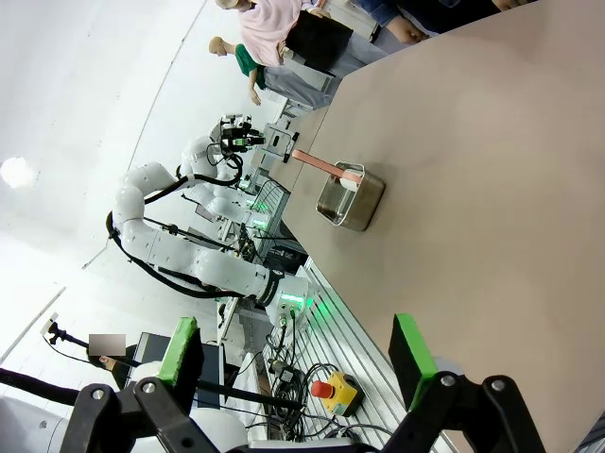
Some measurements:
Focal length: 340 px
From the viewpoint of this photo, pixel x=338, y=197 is 0.79 m away.
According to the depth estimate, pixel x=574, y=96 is 0.28 m from the camera.
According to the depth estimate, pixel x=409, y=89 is 0.67 m from the camera.
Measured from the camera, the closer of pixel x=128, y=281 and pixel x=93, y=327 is pixel x=93, y=327.
